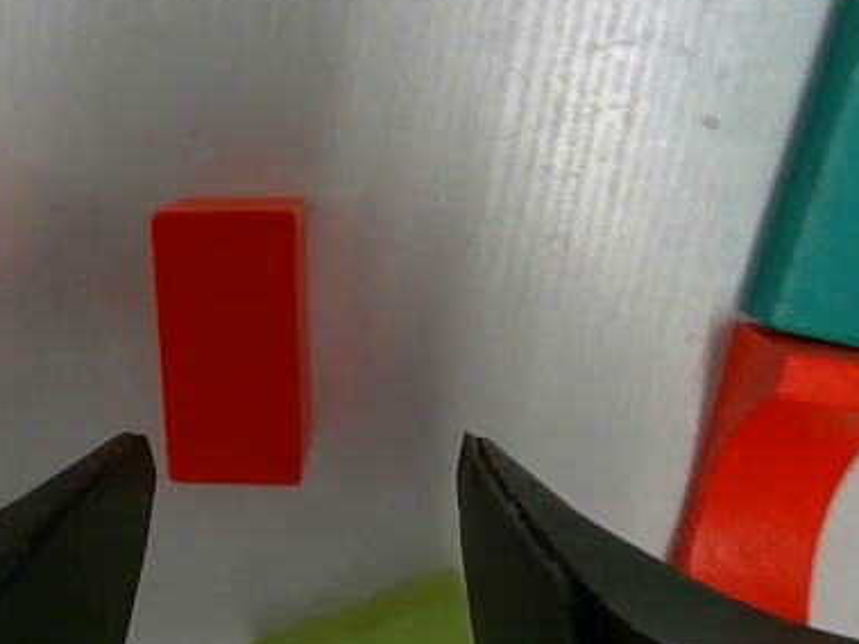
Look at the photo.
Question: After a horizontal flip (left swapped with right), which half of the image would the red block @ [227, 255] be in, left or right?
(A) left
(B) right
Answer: B

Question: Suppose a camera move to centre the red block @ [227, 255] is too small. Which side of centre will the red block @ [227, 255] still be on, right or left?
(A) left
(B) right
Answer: A

